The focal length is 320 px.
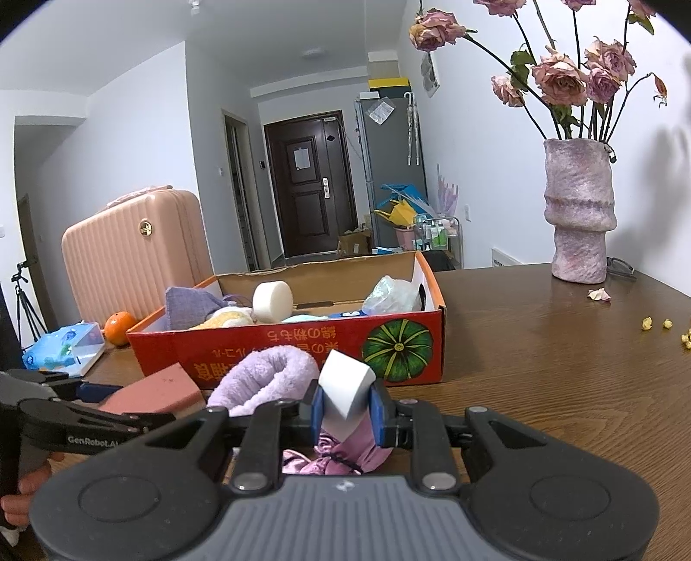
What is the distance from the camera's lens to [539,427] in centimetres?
19.2

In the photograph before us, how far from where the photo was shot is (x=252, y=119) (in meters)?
3.767

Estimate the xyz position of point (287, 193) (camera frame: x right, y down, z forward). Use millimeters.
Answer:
(-869, -1743, 4481)

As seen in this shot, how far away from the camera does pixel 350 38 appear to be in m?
2.529

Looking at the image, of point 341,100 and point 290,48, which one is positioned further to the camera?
point 341,100

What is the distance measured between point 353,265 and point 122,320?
39.5 centimetres

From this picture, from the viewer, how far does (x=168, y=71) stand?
1960mm

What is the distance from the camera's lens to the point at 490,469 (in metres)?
0.061

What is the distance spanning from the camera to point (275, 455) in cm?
6.7

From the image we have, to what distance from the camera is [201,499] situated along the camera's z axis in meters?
0.047

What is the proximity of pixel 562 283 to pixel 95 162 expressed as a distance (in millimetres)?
3740

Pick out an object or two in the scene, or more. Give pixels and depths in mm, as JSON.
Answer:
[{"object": "white foam wedge", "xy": [346, 384], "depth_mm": 127}]

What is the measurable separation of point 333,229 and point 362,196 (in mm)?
654

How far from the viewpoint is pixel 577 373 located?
23.6 cm

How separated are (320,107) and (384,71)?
1366mm

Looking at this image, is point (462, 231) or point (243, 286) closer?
point (243, 286)

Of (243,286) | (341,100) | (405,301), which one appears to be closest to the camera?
(405,301)

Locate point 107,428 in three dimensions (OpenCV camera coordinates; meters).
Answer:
(-0.148, 0.072, 0.148)
